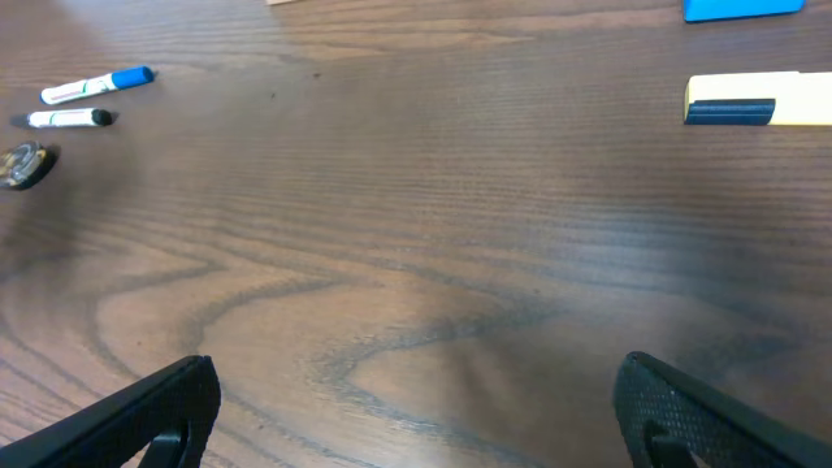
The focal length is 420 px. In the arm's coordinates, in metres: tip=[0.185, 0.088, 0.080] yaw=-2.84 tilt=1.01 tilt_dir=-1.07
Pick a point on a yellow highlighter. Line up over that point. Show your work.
Yellow highlighter: pixel (778, 98)
Where the gripper would land: (481, 433)
Error right in the picture ≈ 0.146 m
Error up in the picture ≈ 0.130 m
Picture right, in the arm's axes = (cos(yaw), sin(yaw)) = (cos(-2.84), sin(-2.84)) = (-0.955, -0.297)
Picture up, in the arm's axes = (-sin(yaw), cos(yaw)) = (0.297, -0.955)
Move = error right × picture right + error up × picture up = 0.146 × (-0.955, -0.297) + 0.130 × (0.297, -0.955) = (-0.101, -0.168) m
Target = tip + move = (0.185, 0.088) + (-0.101, -0.168) = (0.084, -0.080) m
Length of the move = √((-0.101)² + (-0.168)²) = 0.196 m
Already lined up (within 0.02 m)? 0.196 ≥ 0.02, so no
